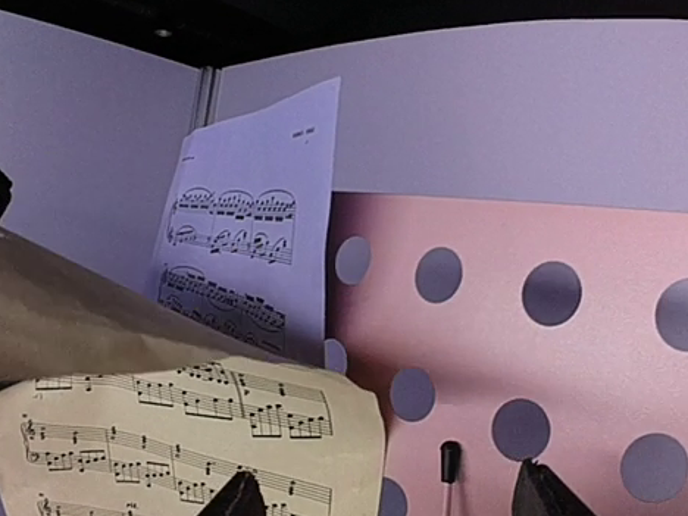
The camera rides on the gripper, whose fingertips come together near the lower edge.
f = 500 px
Q: lateral offset of the sheet at <106, 460> from the end effector's fingertips. [mm] Tell me briefly. 136 mm to the left, more or less.
Quick one: depth of the sheet at <106, 460> (mm)? Tell me briefly. About 201 mm from the camera.
